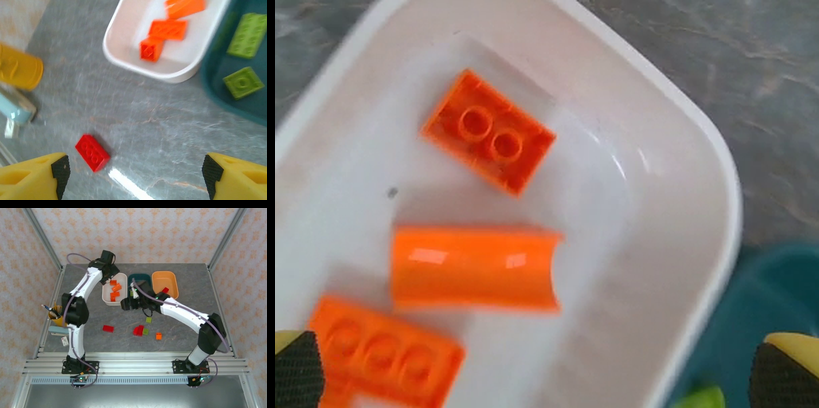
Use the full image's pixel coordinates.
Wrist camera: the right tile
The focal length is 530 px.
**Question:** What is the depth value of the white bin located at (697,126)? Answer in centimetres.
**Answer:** approx. 20.5 cm

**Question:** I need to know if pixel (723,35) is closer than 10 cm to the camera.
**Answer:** no

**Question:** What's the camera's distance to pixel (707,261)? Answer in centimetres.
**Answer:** approx. 21.7 cm

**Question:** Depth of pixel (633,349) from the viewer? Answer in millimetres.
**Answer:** approx. 224 mm

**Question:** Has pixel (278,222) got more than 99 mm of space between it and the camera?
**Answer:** yes

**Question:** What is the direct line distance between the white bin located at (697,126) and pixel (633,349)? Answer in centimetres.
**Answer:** approx. 9.5 cm

